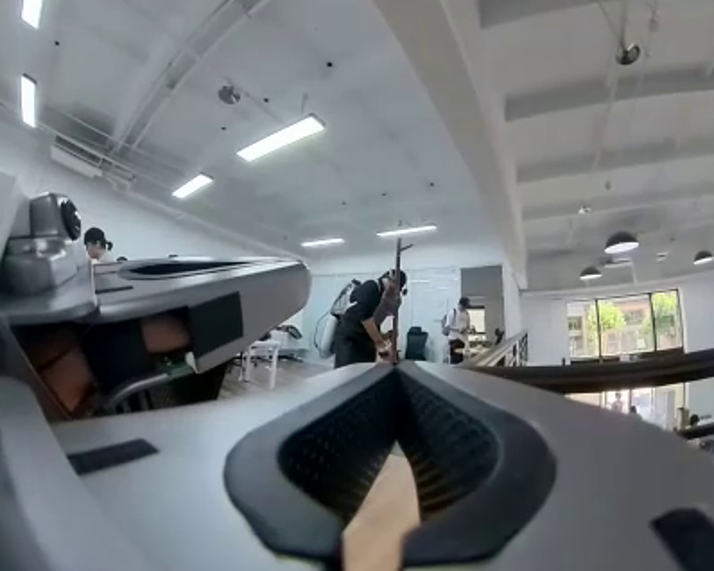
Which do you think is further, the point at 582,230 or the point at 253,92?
the point at 582,230

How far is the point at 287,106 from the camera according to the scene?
2.901m

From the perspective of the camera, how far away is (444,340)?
5.176 m

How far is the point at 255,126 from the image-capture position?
333.3 centimetres

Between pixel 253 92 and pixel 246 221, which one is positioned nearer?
pixel 253 92

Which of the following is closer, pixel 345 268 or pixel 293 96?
pixel 293 96

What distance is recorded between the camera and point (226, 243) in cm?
591.2

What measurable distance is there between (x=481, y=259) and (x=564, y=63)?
153.63 inches

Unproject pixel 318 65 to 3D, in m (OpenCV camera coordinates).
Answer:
(-0.475, -2.232, 2.246)

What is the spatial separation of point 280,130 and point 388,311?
1.893 m

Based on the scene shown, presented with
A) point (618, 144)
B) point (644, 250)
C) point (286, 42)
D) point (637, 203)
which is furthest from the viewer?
point (644, 250)

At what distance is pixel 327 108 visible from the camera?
2.892m

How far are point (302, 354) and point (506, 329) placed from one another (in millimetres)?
4616

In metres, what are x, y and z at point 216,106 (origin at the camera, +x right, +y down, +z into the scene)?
(-1.950, -2.241, 2.944)

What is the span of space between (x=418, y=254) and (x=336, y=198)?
216.5 cm

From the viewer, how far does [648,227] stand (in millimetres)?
3973

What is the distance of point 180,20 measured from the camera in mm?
1506

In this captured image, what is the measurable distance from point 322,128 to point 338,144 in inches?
63.33

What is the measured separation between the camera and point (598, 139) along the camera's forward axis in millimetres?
2475

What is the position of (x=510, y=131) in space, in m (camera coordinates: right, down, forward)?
(1.977, -1.944, 2.785)

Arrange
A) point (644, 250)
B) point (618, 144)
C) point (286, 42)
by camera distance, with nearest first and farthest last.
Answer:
point (286, 42), point (618, 144), point (644, 250)

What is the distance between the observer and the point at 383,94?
2.566 m

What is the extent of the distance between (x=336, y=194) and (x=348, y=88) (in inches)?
108.38
